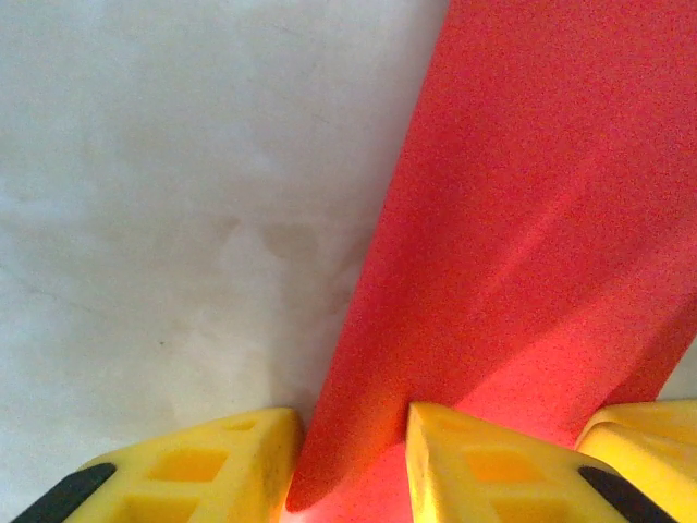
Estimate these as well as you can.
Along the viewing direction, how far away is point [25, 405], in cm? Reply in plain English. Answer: From the viewpoint of this photo, point [25, 405] is 7.6 cm away.
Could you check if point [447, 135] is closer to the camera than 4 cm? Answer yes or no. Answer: No
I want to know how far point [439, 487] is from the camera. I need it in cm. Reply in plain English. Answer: The z-distance from the camera to point [439, 487] is 6.4 cm.
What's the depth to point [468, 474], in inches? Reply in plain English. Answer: The distance between the lens and point [468, 474] is 2.4 in.
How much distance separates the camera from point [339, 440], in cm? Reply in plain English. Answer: Relative to the camera, point [339, 440] sits at a depth of 9.0 cm.
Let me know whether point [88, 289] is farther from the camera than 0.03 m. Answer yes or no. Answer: Yes
